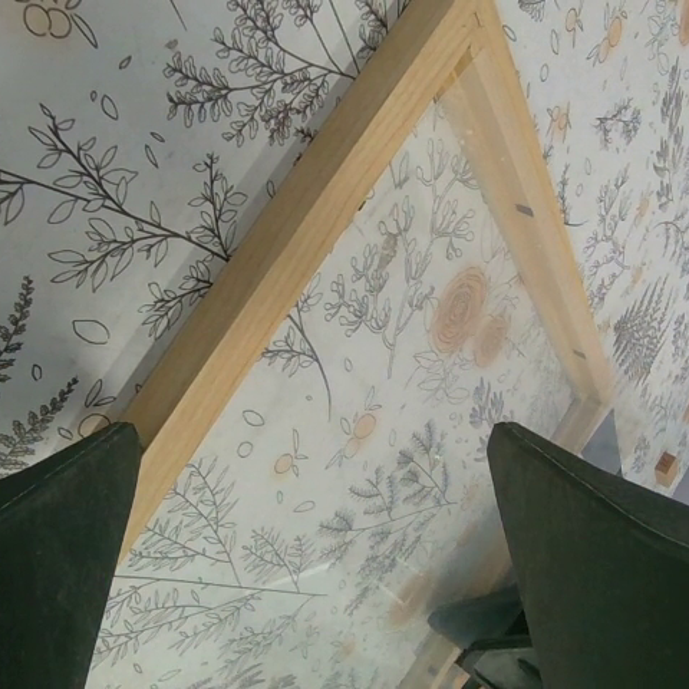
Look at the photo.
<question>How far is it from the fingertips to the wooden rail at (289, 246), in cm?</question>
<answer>4.8cm</answer>
